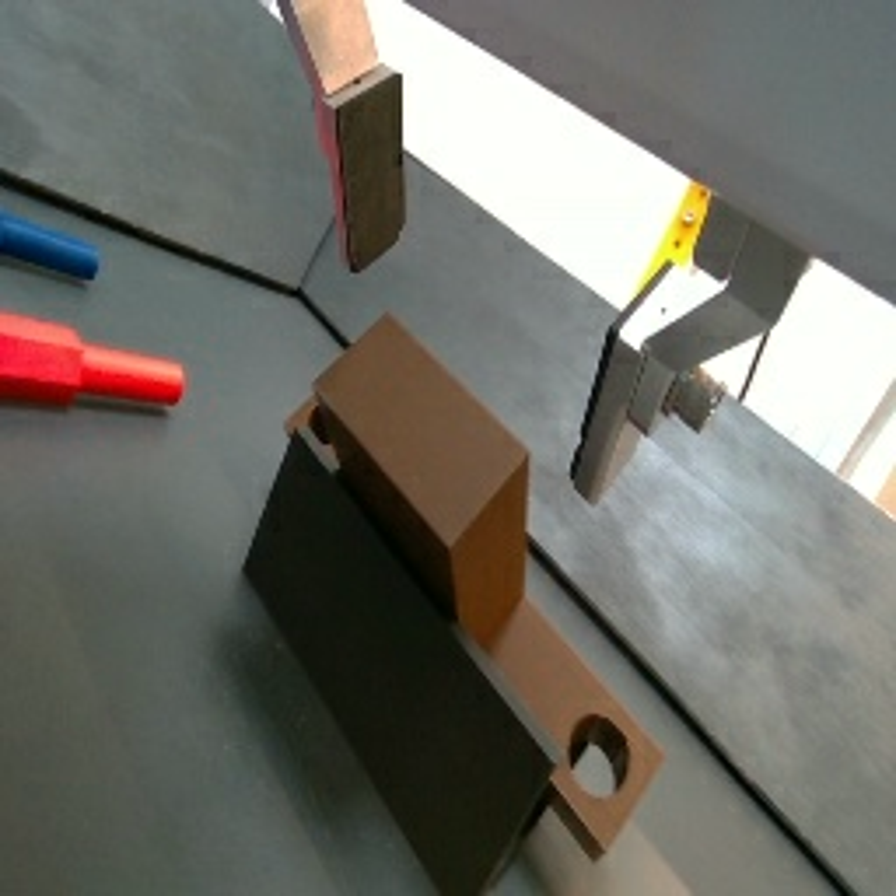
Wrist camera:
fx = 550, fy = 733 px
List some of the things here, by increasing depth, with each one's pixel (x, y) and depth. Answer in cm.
brown block: [414, 446], 14.9 cm
black rectangular block: [456, 764], 15.6 cm
brown block: [572, 705], 18.3 cm
red plastic peg: [40, 362], 20.1 cm
blue cylinder: [29, 243], 27.0 cm

